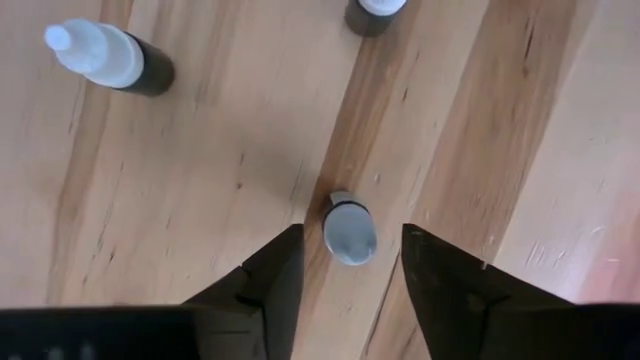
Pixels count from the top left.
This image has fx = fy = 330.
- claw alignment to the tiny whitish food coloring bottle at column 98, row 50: Left by 74 mm, up by 58 mm
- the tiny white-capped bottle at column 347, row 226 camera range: 102 mm
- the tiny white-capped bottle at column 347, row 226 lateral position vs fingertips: Left by 4 mm
